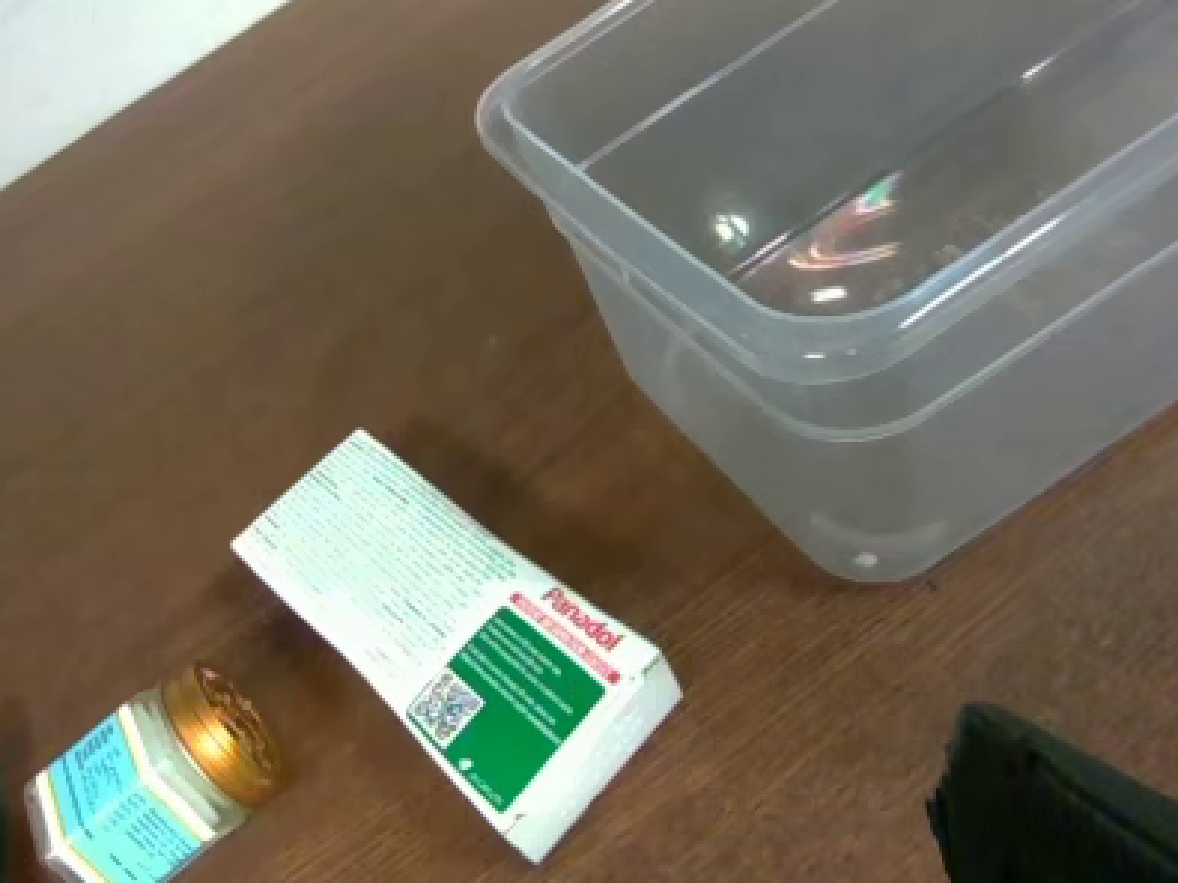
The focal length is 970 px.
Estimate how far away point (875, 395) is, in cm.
17.7
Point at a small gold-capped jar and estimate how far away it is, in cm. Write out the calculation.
Pixel: (168, 774)
Edges: (101, 725), (201, 852)
Span in the image = √((201 − 101)² + (852 − 725)²) = 162 px
True span ≈ 3.8 cm
Depth = focal length × true span / span in the image = 970 × 3.8 / 162 = 22.8 cm
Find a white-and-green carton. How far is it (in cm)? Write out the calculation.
Pixel: (526, 687)
Edges: (386, 700), (527, 559)
Span in the image = √((527 − 386)² + (700 − 559)²) = 199 px
True span ≈ 4.6 cm
Depth = focal length × true span / span in the image = 970 × 4.6 / 199 = 22.4 cm
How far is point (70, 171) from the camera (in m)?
0.55
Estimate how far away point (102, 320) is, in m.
0.43
